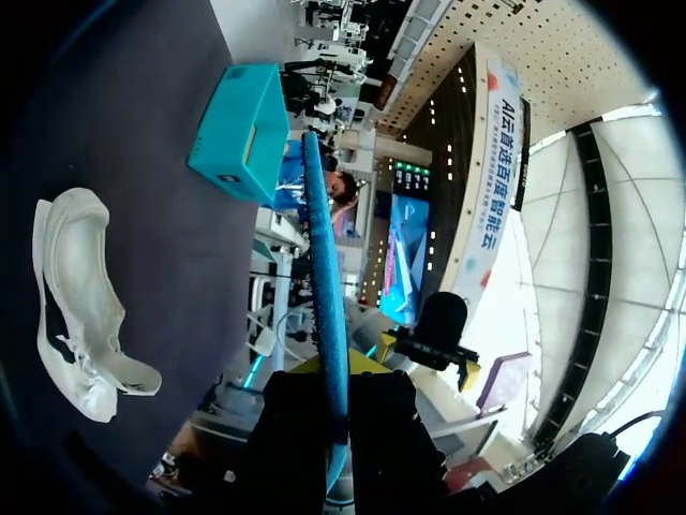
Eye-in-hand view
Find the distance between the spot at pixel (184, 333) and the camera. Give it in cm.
approx. 45.2 centimeters
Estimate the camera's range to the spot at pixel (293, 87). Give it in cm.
approx. 118.4 centimeters
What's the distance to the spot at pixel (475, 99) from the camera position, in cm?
approx. 438.1 centimeters
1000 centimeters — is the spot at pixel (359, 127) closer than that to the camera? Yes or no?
yes
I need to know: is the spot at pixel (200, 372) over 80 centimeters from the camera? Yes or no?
no
